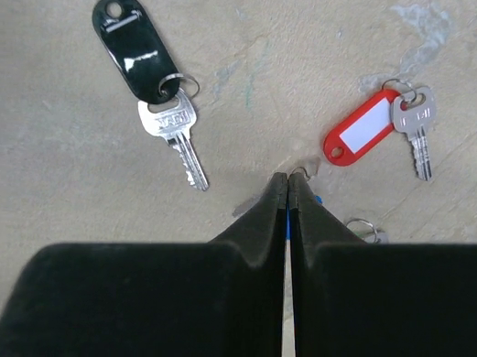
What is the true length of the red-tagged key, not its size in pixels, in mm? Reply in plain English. In real life, the red-tagged key is about 41 mm long.
